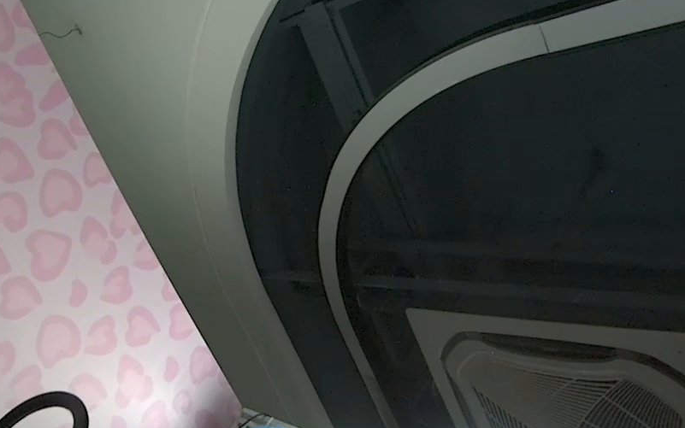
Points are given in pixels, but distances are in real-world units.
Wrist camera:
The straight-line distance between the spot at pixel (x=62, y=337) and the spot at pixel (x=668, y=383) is 2213mm.
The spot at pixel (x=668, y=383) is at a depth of 2427mm.
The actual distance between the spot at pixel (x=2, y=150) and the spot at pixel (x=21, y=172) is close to 40mm.
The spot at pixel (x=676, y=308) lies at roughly 2299mm from the camera.
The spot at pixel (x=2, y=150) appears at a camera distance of 691mm.
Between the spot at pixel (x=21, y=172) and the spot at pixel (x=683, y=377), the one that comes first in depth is the spot at pixel (x=21, y=172).
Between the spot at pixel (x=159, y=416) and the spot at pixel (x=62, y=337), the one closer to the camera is the spot at pixel (x=62, y=337).
